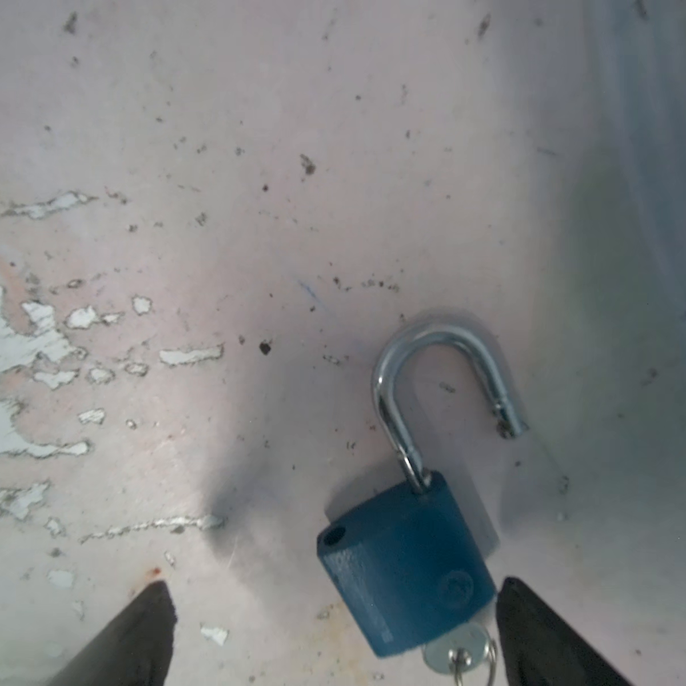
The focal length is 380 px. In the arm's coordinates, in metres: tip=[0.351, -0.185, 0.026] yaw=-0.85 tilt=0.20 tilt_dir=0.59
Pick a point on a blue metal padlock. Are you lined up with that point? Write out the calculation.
Blue metal padlock: pixel (400, 555)
Spot straight below the gripper: (326, 579)
Gap right in the picture ≈ 0.018 m
Gap up in the picture ≈ 0.007 m
Picture right, in the arm's axes = (cos(yaw), sin(yaw)) = (cos(-0.85), sin(-0.85)) = (0.660, -0.751)
Picture up, in the arm's axes = (-sin(yaw), cos(yaw)) = (0.751, 0.660)
Move = gap right × picture right + gap up × picture up = 0.018 × (0.660, -0.751) + 0.007 × (0.751, 0.660) = (0.017, -0.009) m
New position = tip + move = (0.351, -0.185) + (0.017, -0.009) = (0.368, -0.194) m
Distance to move = √(0.017² + (-0.009)²) = 0.019 m
Lined up (within 0.02 m)? 0.019 < 0.02, so yes
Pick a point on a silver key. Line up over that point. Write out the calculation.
Silver key: pixel (465, 646)
Spot straight below the gripper: (326, 579)
Gap right in the picture ≈ 0.044 m
Gap up in the picture ≈ -0.035 m
Picture right, in the arm's axes = (cos(yaw), sin(yaw)) = (cos(-0.85), sin(-0.85)) = (0.660, -0.751)
Picture up, in the arm's axes = (-sin(yaw), cos(yaw)) = (0.751, 0.660)
Move = gap right × picture right + gap up × picture up = 0.044 × (0.660, -0.751) + (-0.035) × (0.751, 0.660) = (0.003, -0.056) m
New position = tip + move = (0.351, -0.185) + (0.003, -0.056) = (0.354, -0.241) m
Distance to move = √(0.003² + (-0.056)²) = 0.056 m
Lined up already (within 0.02 m)? 0.056 ≥ 0.02, so no
